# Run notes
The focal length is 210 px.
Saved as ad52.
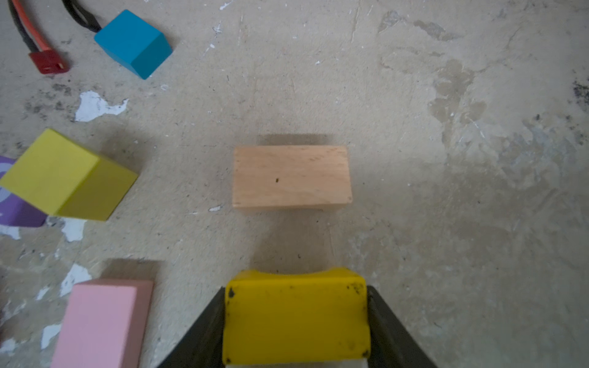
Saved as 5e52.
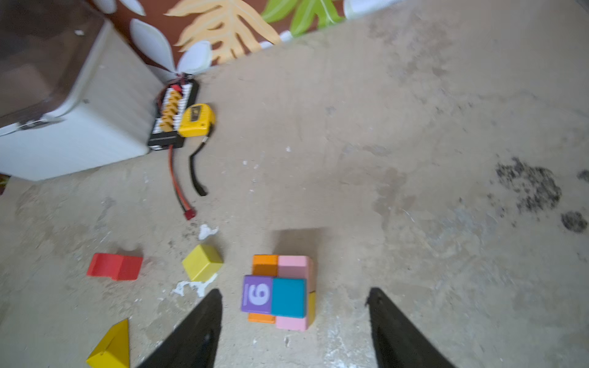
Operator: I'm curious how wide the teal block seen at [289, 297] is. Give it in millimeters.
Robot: 31
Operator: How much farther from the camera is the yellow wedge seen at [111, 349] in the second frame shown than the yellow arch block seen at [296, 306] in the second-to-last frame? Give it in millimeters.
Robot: 168
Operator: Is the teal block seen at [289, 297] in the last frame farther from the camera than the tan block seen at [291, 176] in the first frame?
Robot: Yes
